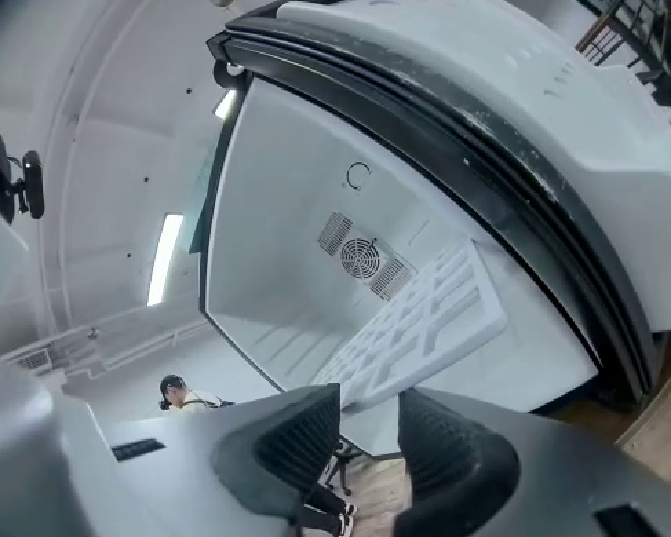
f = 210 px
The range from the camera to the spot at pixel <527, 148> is 5.9 cm.
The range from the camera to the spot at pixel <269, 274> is 45.3 cm.
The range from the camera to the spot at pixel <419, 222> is 32.0 cm.
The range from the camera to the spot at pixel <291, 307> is 45.7 cm.
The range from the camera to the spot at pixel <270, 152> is 23.4 cm.
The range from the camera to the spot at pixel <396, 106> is 8.0 cm.
